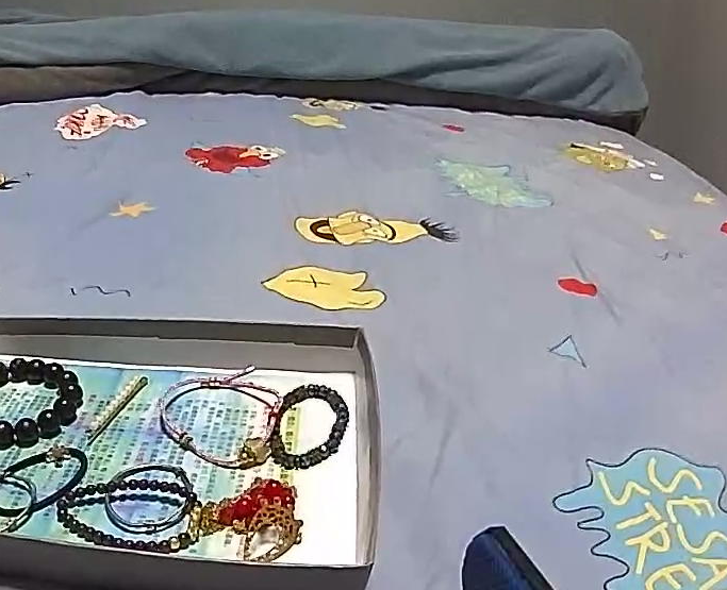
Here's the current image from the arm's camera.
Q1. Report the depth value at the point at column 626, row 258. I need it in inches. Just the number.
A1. 25.6

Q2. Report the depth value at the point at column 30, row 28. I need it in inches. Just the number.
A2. 45.2

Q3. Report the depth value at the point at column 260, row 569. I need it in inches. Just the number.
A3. 9.6

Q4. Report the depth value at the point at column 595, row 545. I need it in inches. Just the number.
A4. 12.3

